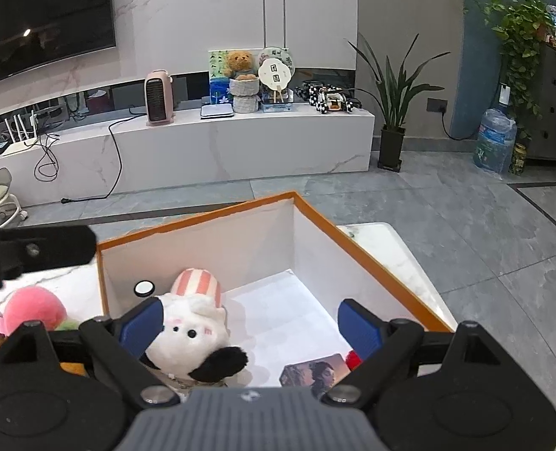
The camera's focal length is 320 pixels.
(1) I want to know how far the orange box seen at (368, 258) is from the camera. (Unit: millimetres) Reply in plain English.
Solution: In this image, the depth of the orange box seen at (368, 258) is roughly 258 millimetres.
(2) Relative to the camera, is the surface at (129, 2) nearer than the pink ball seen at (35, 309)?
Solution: No
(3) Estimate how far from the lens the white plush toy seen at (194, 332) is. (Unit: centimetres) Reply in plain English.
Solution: Along the camera's viewing axis, the white plush toy seen at (194, 332) is 24.9 centimetres out.
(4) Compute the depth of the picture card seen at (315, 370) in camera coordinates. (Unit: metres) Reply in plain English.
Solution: The depth of the picture card seen at (315, 370) is 0.250 metres.
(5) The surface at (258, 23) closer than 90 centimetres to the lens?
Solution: No
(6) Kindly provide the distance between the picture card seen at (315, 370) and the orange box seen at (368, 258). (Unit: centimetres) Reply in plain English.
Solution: Measured point to point, the picture card seen at (315, 370) and the orange box seen at (368, 258) are 10.5 centimetres apart.
